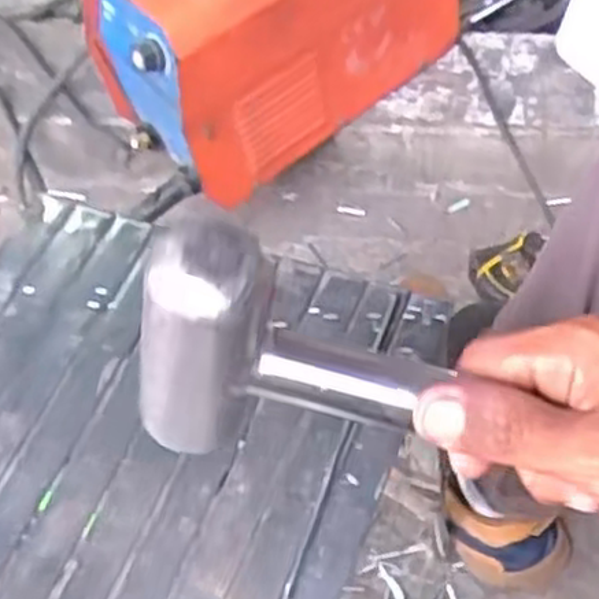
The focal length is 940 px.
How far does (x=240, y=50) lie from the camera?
2.683ft

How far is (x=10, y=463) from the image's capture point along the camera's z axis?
1.585 ft

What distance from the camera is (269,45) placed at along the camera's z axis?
0.838 m

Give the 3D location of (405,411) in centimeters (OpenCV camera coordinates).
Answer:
(3.6, 3.8, 31.5)

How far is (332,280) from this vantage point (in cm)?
52.1

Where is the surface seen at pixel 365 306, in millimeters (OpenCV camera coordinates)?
(36, 4, 505)

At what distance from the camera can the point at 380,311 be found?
1.649 feet

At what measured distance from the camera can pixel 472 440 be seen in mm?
299

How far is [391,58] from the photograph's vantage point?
3.149ft

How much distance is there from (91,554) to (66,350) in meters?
0.119

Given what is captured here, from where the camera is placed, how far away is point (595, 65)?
0.968m

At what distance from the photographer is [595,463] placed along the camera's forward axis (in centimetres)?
28.6

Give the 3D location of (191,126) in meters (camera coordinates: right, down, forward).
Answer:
(-0.087, -0.144, 0.851)
